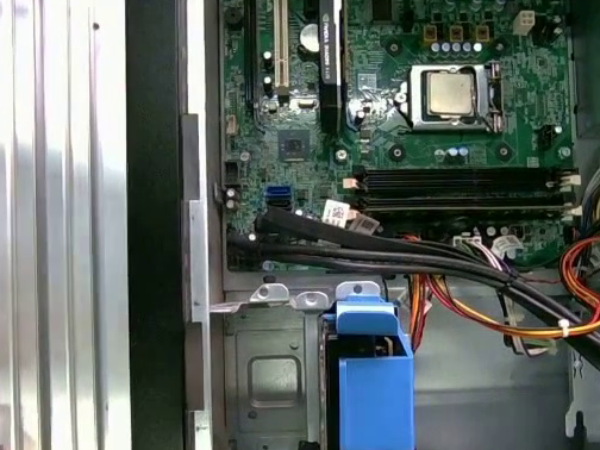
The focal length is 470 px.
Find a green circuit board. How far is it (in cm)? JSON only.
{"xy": [387, 26], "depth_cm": 32.8}
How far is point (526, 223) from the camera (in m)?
0.328
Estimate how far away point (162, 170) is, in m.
0.164
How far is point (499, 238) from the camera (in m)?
0.311
